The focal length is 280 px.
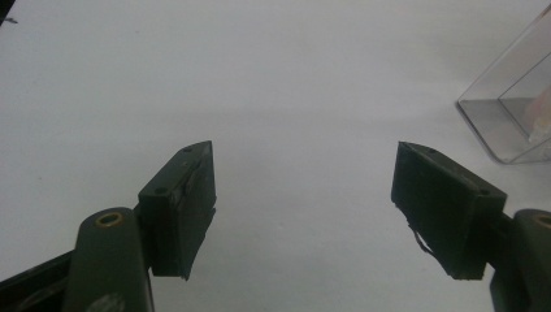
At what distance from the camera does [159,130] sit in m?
0.160

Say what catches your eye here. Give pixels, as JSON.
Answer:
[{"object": "clear holder", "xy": [513, 103]}]

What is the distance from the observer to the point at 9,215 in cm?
12.3

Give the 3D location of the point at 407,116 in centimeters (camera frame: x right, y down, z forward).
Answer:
(9.4, -2.9, 20.2)

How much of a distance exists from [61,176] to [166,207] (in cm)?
10.7

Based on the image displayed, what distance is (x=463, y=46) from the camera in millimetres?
272

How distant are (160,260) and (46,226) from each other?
92 millimetres

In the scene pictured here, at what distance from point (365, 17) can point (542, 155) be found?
182mm

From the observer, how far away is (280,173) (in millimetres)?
157

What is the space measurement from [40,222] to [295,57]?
185 mm

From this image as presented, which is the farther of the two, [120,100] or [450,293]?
[120,100]

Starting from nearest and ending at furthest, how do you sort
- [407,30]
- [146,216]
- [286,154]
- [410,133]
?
[146,216]
[286,154]
[410,133]
[407,30]

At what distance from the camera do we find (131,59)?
7.39 inches

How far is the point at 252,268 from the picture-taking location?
12.7 cm

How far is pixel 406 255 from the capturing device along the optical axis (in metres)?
0.142

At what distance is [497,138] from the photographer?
19.1 cm

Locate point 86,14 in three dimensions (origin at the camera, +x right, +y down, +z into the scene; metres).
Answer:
(-0.139, -0.103, 0.205)

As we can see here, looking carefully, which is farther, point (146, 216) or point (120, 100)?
point (120, 100)
